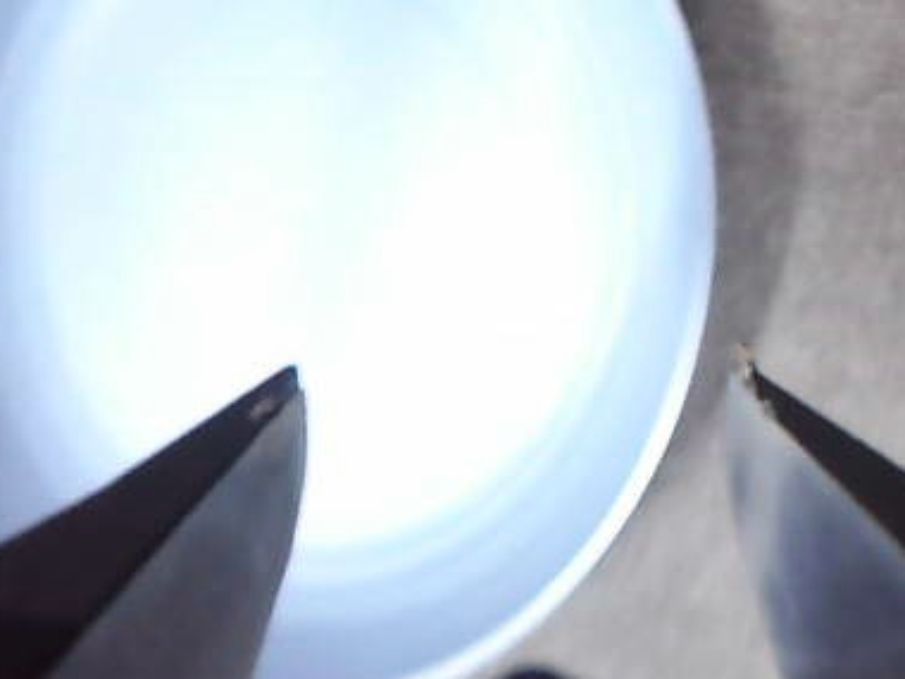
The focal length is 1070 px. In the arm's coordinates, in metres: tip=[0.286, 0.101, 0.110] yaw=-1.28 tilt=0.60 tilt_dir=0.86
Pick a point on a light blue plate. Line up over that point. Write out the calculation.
Light blue plate: at (22, 194)
Spot straight below the gripper: (661, 403)
Gap right in the image ≈ -0.166 m
Gap up in the image ≈ 0.045 m
Image right, in the arm's axes = (cos(yaw), sin(yaw)) = (cos(-1.28), sin(-1.28)) = (0.287, -0.958)
Image up, in the arm's axes = (-sin(yaw), cos(yaw)) = (0.958, 0.287)
Move = gap right · image right + gap up · image up = -0.166 · (0.287, -0.958) + 0.045 · (0.958, 0.287) = (-0.005, 0.172) m
New position = tip + move = (0.286, 0.101) + (-0.005, 0.172) = (0.281, 0.273) m
Distance to move = √((-0.005)² + 0.172²) = 0.172 m
Already lined up (within 0.02 m)? 0.172 ≥ 0.02, so no
